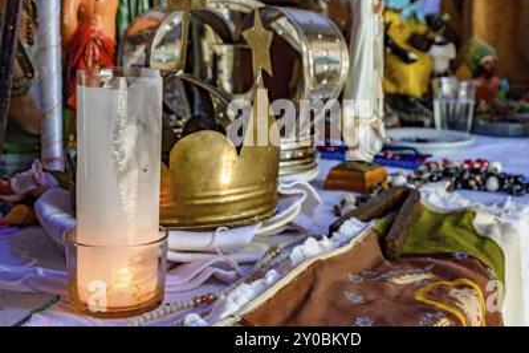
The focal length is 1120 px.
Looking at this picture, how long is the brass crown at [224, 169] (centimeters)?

18.8 cm.

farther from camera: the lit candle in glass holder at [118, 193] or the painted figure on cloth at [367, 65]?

The painted figure on cloth.

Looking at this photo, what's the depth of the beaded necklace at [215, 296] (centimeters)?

91.7 cm.

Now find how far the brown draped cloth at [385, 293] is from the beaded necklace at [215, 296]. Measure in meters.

0.138 m.

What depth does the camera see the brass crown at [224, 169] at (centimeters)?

102.1 cm.

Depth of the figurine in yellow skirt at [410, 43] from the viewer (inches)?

80.3 in.

